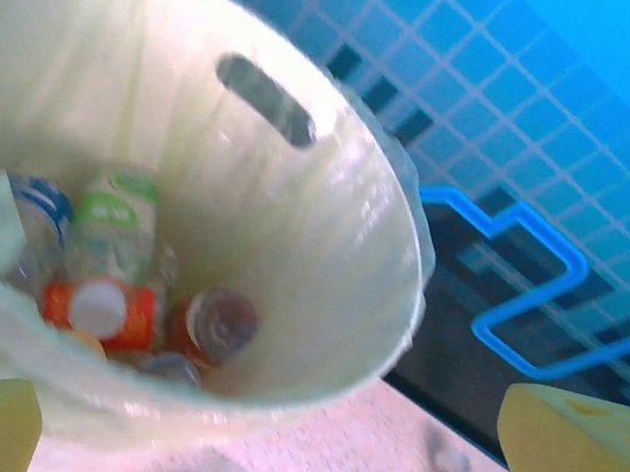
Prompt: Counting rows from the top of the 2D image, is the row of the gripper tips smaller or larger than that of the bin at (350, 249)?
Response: larger

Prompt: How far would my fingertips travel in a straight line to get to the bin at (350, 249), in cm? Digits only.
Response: 21.9

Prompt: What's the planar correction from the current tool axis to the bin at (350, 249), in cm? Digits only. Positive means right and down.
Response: 5.3, 7.3

